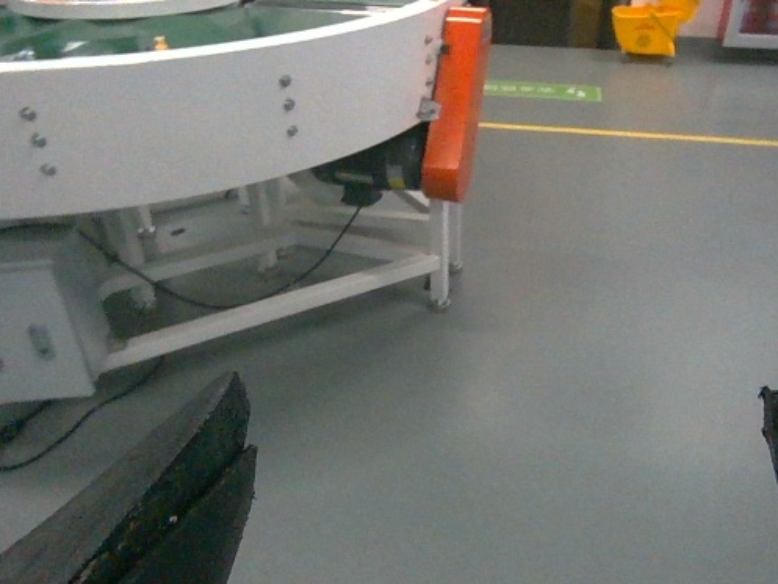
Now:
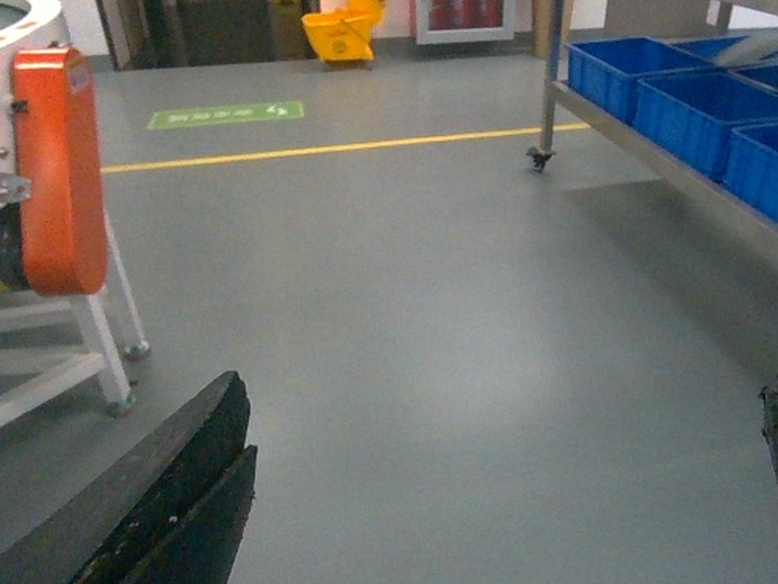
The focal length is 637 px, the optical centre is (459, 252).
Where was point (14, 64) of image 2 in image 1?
[446, 17]
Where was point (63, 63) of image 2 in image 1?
[481, 19]
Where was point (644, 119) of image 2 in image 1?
out of view
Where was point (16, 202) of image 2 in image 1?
[428, 121]
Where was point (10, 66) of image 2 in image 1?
[444, 18]
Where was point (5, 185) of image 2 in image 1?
[424, 106]
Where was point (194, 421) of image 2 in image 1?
on the gripper
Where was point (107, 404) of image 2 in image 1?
[430, 300]
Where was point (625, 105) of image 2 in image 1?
out of view
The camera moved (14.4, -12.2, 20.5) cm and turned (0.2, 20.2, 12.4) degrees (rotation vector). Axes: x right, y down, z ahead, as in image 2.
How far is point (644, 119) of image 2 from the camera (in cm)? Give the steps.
Match in image 1: out of view, so can't triangulate
Estimated depth ~ 194.1 cm
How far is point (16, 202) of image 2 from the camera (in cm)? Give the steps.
Match in image 1: (428, 121)
Lens distortion: small
Without the rotation = (428, 121) rotated by (-0.2, -20.2, -12.4) degrees = (160, 148)
Shift in x = 160 - 16 = 144 px
Pixels from centre = 160 - 459 = -299 px
Depth = (focal length * move right - pixels from centre * move ahead) / shift = (637 * 14.4 - (-299) * 20.5) / 144 = (9172.8 - (-6129.5)) / 144 = 15302.3 / 144 = 106.3 cm
